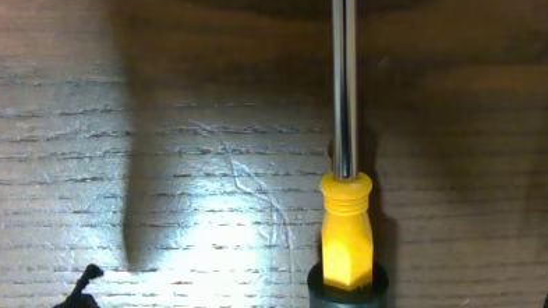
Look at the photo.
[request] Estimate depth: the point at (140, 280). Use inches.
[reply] 4.4 inches
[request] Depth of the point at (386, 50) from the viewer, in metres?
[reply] 0.089 metres
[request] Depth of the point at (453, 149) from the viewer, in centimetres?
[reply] 9.6 centimetres
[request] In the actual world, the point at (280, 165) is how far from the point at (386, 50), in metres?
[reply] 0.033 metres
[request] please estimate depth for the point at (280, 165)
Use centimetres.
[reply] 9.9 centimetres
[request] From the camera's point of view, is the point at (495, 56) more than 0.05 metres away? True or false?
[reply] true
